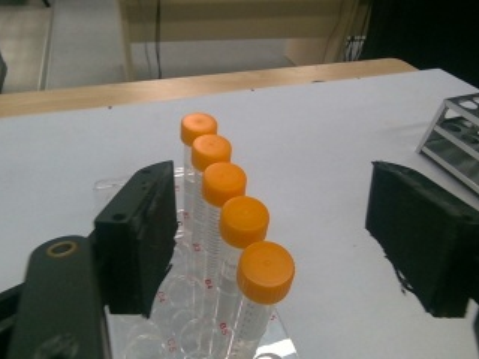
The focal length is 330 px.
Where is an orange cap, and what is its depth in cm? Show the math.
Pixel: (267, 264)
Edges: (255, 302), (275, 242)
Apparent size = √((275 − 255)² + (302 − 242)²) = 63 px
Actual size ≈ 2.3 cm
Distance from the camera = focal length × actual size / apparent size = 330 × 2.3 / 63 = 12.0 cm
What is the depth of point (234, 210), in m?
0.14
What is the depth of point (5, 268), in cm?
23.2
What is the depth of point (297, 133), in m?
0.40
